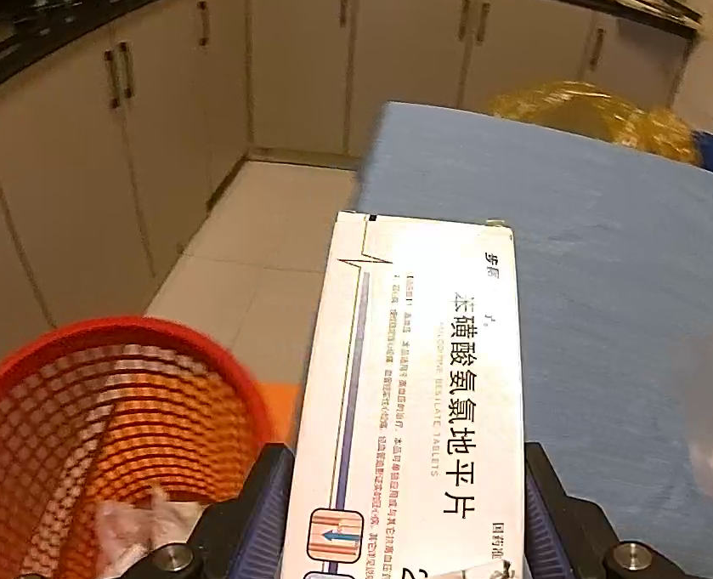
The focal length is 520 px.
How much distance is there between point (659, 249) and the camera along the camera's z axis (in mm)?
408

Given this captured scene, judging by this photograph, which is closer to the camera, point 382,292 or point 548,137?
point 382,292

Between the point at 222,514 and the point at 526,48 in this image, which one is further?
the point at 526,48

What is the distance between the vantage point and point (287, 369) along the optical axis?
1188mm

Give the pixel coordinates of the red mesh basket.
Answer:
(92,443)

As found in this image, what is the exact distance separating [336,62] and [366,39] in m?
0.13

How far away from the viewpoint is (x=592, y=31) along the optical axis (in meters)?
1.34

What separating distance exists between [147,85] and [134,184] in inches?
9.06

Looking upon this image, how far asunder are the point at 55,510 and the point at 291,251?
1.23 metres

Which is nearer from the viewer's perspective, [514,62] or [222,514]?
[222,514]

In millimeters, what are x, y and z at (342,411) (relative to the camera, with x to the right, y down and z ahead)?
(-3, 26, 111)

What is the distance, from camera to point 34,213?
777 mm

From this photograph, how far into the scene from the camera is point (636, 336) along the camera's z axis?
32.6 centimetres

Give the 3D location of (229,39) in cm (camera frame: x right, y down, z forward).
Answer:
(-39.2, -75.2, 142.2)

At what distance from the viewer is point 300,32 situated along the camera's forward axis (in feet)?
5.00

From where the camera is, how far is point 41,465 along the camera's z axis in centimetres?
29.3

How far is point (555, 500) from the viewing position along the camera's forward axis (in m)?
0.09

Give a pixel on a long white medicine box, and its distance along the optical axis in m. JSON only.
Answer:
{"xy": [415, 400], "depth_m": 0.111}

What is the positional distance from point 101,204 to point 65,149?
0.18m
